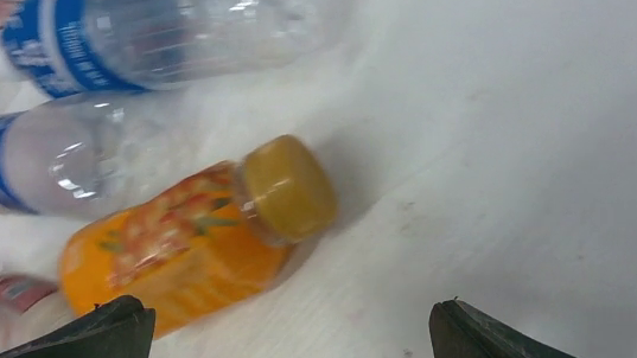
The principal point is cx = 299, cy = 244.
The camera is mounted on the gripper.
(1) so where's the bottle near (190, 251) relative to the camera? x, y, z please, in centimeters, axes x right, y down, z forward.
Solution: -4.1, 0.3, 19.2
